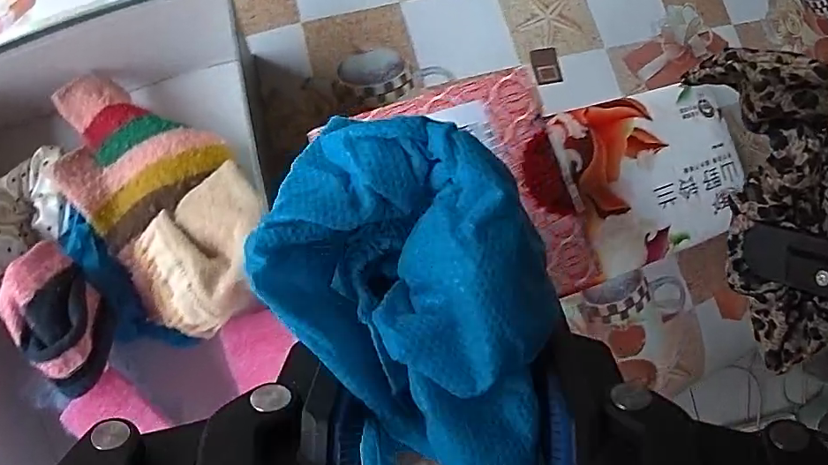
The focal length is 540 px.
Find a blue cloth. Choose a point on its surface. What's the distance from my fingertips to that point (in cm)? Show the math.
Where the fingertips would meet: at (447, 300), depth ≈ 13.1 cm
Blue cloth: at (395, 251), depth ≈ 8.5 cm
Ahead = object depth − fingertip depth = 8.5 − 13.1 = -4.6 cm
Right of the fingertips ≈ -0.8 cm
Down from the fingertips ≈ -2.0 cm
Total distance = √(ahead² + right² + down²) = √((-4.6)² + (-0.8)² + (-2.0)²) = 5.1 cm
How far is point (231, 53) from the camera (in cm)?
30.2
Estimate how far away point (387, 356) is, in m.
0.080
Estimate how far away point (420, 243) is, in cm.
8.0
